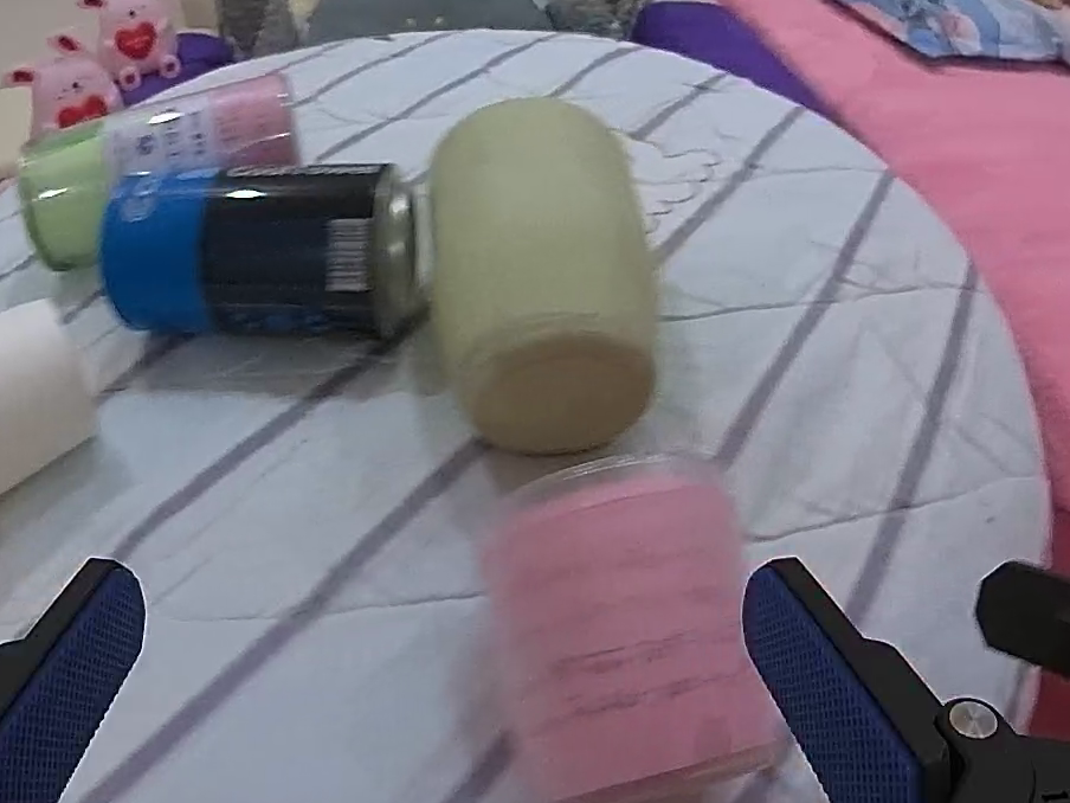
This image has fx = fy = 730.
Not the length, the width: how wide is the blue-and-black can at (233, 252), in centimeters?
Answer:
My estimate is 6 cm.
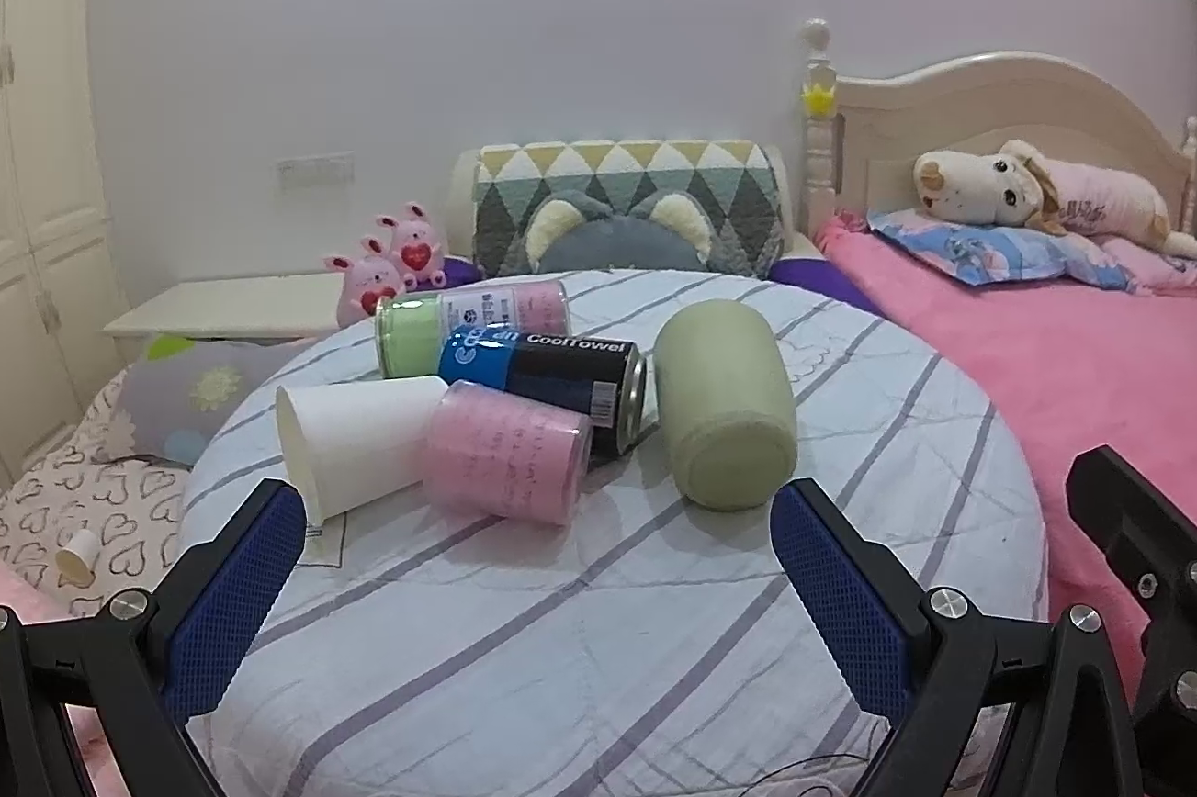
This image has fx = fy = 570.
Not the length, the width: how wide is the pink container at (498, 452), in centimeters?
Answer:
My estimate is 7 cm.
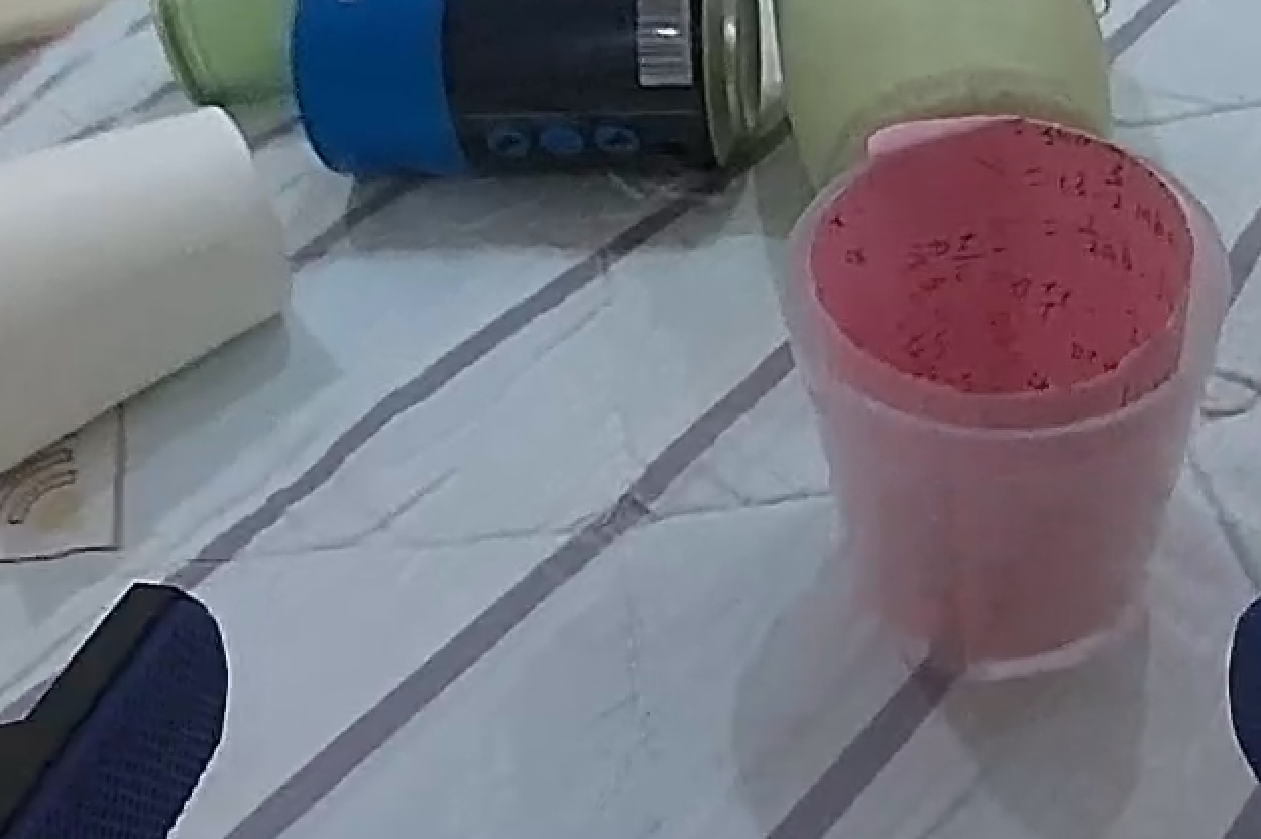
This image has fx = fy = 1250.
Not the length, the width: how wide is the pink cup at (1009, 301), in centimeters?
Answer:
My estimate is 6 cm.
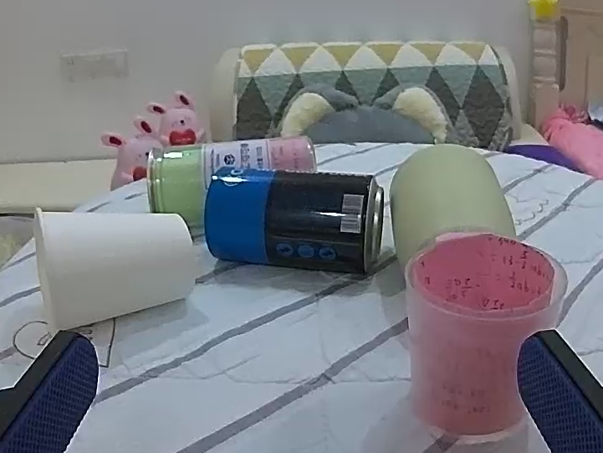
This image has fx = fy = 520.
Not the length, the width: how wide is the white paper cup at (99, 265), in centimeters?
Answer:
My estimate is 6 cm.
